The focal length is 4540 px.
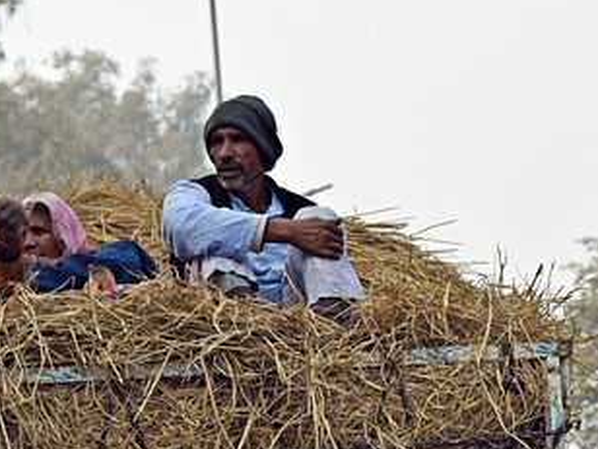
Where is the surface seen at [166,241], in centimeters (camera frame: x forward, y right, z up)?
(1163, -34, -4)

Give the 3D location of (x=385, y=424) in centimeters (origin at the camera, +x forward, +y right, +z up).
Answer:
(1039, 20, -46)

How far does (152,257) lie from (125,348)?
9.88 feet

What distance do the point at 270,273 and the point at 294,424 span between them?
178cm

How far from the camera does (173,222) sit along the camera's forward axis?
453 inches

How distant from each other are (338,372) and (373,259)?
353 cm

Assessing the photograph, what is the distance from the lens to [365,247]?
14.1m

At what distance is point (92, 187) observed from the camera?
15.9m

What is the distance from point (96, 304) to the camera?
34.3 feet

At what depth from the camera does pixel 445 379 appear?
10535 mm

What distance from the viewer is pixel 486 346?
35.1 ft

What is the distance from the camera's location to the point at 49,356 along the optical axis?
10275mm

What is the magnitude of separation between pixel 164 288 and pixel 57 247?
265 cm

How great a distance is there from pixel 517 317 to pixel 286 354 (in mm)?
839

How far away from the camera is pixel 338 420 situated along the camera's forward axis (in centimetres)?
1025

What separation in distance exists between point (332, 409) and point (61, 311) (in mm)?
700

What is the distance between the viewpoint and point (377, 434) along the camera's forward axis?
10317 mm

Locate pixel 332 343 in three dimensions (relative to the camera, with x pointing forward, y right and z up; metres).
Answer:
(10.36, 0.08, -0.27)
